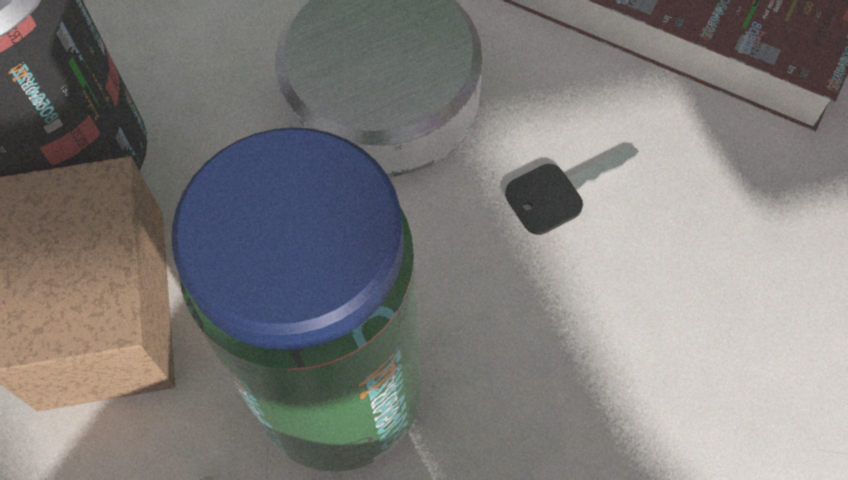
Work out how far the key seen at [556, 192] is from the camera's viewpoint. Answer in mm.
Answer: about 409 millimetres
Work out how far the can seen at [383, 76] is from the camera's viewpoint. Answer in mm.
Answer: about 397 millimetres
Work out how far the point at [122, 131] is from the camera's viewpoint. Answer in mm.
Answer: about 389 millimetres
Work out how far the jar seen at [305, 291] is from the camera's viewpoint. Answer in mm.
Answer: about 237 millimetres
Work out how far the box seen at [83, 286] is from the camera's viewpoint. Answer in mm.
Answer: about 345 millimetres
